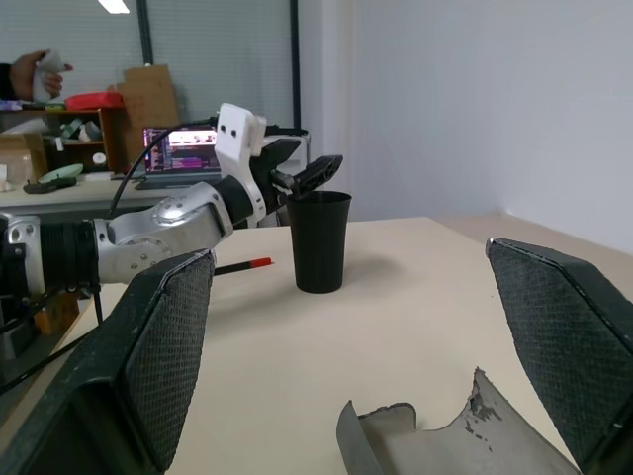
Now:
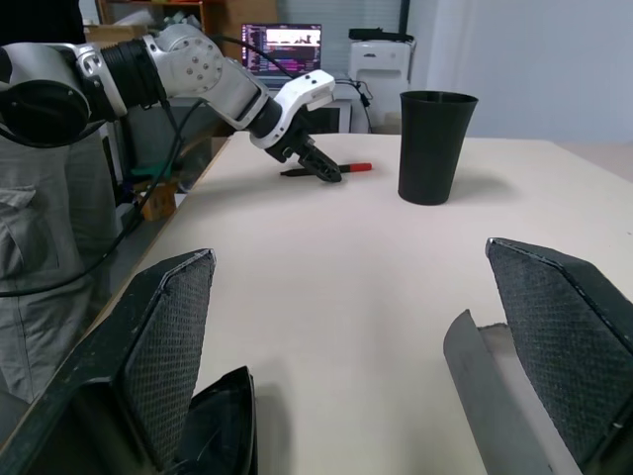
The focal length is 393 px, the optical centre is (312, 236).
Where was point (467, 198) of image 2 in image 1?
[359, 281]
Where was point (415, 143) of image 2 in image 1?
[305, 242]
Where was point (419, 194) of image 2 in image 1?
[315, 285]
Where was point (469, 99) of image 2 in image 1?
[344, 197]
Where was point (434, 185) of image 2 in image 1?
[327, 275]
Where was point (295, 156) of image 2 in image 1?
hidden
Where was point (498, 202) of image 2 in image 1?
[386, 282]
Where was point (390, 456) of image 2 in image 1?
out of view
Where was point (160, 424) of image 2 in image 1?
on the gripper
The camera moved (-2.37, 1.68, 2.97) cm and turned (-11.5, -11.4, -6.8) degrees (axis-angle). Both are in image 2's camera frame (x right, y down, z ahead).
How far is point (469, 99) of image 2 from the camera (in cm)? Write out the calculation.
In image 1: (344, 197)
Lens distortion: small
Corrected for the turn = (344, 197) rotated by (11.5, 11.4, 6.8) degrees = (438, 121)
Disparity in x = 438 - 469 = -31 px
Pixels from centre = 438 - 312 = 126 px
Depth = (focal length × move right - pixels from centre × move ahead) / disparity = (393 × (-2.37) - 126 × 2.97) / (-31) = (-931.41 - 374.22) / (-31) = -1305.63 / (-31) = 42.1 cm
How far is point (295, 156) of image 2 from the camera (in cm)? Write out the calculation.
In image 1: hidden, so can't triangulate
Estimated depth ≈ 57.4 cm
